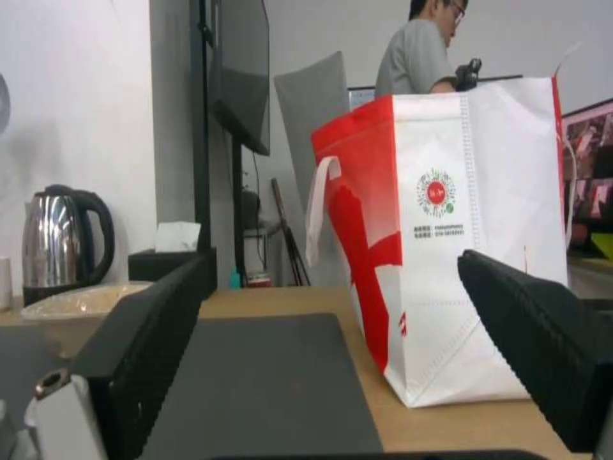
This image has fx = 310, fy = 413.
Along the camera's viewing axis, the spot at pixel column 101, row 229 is 88.9 cm out.
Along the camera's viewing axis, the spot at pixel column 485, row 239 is 37.0 cm out.
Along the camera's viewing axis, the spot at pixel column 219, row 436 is 33.2 cm out.
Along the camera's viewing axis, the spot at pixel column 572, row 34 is 266.4 cm out.
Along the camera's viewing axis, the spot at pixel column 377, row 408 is 38.8 cm out.
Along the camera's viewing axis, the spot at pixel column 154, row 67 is 88.4 cm out.
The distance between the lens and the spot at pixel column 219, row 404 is 38.7 cm.
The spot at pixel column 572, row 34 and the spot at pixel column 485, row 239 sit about 338.0 cm from each other.
